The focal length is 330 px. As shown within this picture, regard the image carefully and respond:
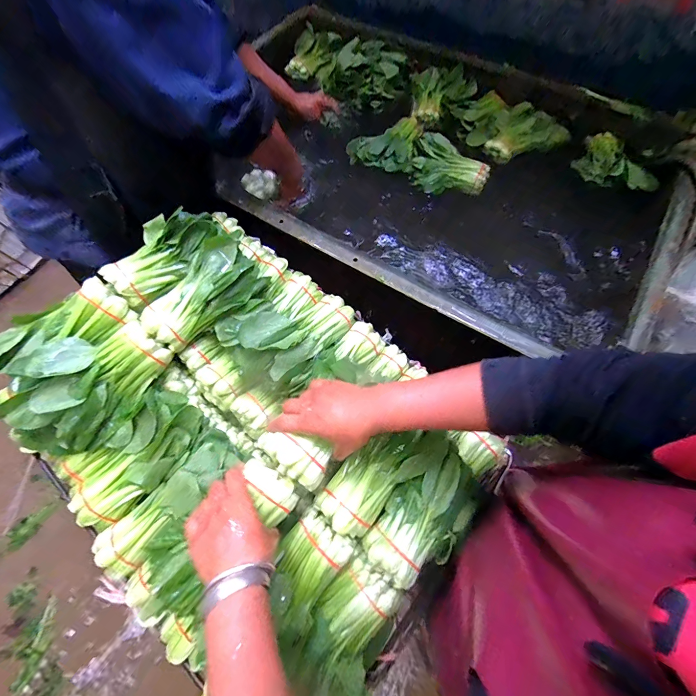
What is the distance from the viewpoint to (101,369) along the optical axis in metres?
0.52

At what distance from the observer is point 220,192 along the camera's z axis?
29.08 inches

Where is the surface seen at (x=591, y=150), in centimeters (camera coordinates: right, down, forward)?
(62.7, -50.9, 85.2)

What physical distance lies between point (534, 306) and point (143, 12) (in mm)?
804

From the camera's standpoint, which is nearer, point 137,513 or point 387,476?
point 387,476

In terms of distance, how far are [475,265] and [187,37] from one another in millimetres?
639

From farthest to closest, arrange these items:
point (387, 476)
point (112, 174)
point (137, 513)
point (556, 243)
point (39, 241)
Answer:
1. point (556, 243)
2. point (39, 241)
3. point (112, 174)
4. point (137, 513)
5. point (387, 476)

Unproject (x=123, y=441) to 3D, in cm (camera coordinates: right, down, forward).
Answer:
(-37.6, 15.6, 55.5)

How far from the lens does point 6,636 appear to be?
3.707 feet

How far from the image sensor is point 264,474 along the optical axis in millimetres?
438

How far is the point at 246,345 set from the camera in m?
0.58

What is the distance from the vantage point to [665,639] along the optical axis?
159 mm

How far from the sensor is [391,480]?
460mm

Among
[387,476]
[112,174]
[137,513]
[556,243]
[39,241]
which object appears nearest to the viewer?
[387,476]

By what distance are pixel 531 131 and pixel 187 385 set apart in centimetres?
107.5

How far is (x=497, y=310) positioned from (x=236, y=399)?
1.813ft

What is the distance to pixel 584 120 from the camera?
97.7 cm

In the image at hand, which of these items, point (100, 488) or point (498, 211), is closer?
point (100, 488)

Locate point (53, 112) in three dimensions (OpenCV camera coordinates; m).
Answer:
(-0.459, -0.367, 0.517)

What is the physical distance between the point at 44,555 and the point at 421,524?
1565 millimetres

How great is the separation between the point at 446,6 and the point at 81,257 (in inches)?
47.16

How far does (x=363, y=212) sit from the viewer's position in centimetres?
81.7

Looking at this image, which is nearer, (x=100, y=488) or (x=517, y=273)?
(x=100, y=488)
